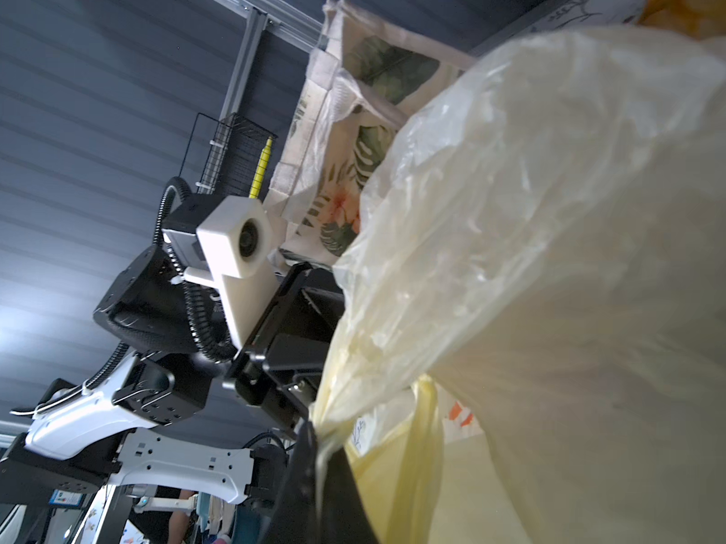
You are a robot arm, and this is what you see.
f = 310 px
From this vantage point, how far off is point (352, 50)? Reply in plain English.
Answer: Point (352, 50) lies at roughly 225 mm from the camera.
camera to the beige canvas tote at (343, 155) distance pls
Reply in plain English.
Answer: The beige canvas tote at (343, 155) lies at roughly 233 mm from the camera.
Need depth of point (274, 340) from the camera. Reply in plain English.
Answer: Point (274, 340) is at a depth of 174 mm.
